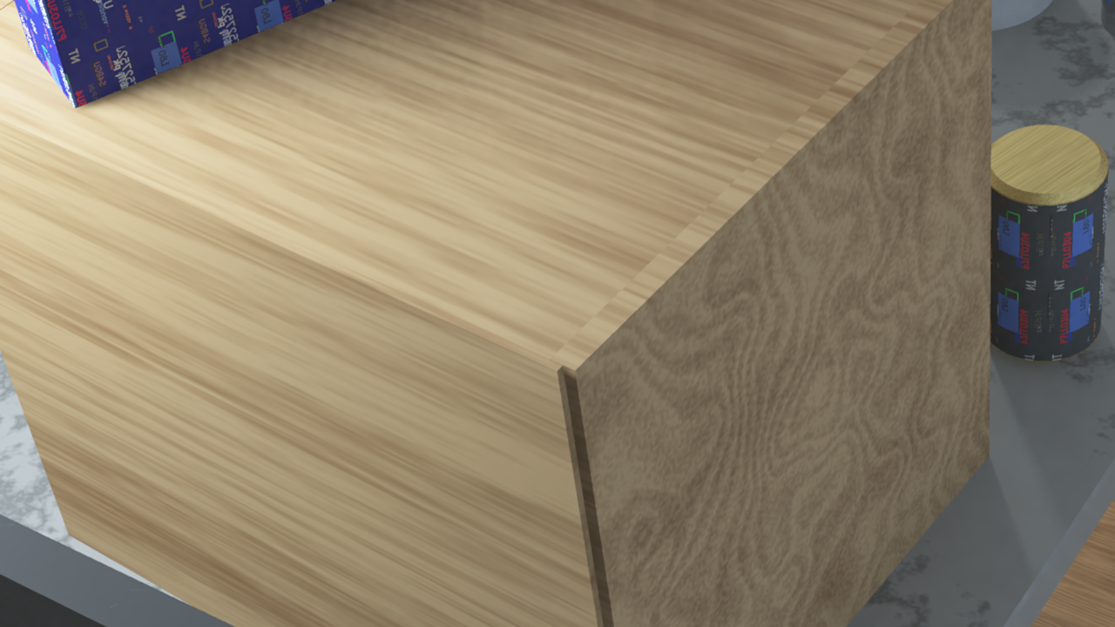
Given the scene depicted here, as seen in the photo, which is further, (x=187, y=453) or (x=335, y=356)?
(x=187, y=453)

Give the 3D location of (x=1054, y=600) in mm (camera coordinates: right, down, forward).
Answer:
(500, 289, 2434)

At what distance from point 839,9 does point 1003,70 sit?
498 millimetres

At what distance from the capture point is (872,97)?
1.037m

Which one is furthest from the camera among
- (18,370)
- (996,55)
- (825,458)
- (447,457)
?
(996,55)

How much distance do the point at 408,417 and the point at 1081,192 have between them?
1.419ft

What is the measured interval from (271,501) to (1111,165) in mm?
594

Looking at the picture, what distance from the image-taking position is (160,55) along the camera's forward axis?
1089 millimetres

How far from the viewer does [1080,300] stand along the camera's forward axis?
4.306 feet

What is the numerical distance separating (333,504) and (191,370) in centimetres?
9.1

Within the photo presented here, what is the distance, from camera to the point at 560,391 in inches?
36.48

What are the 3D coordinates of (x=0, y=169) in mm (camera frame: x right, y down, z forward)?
(-257, -66, 1114)

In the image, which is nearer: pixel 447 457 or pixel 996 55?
pixel 447 457

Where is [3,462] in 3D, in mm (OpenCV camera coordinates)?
(-316, 85, 1380)

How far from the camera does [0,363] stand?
56.86 inches

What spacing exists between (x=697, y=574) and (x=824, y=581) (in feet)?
0.442

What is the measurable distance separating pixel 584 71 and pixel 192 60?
18.3cm

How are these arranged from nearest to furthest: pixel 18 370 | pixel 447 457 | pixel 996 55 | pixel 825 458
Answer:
pixel 447 457
pixel 825 458
pixel 18 370
pixel 996 55

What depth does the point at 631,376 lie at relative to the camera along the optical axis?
3.131ft

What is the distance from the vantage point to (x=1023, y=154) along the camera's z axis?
4.225 ft

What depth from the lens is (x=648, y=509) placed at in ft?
3.297

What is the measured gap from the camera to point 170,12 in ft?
3.539

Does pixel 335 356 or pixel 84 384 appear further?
pixel 84 384
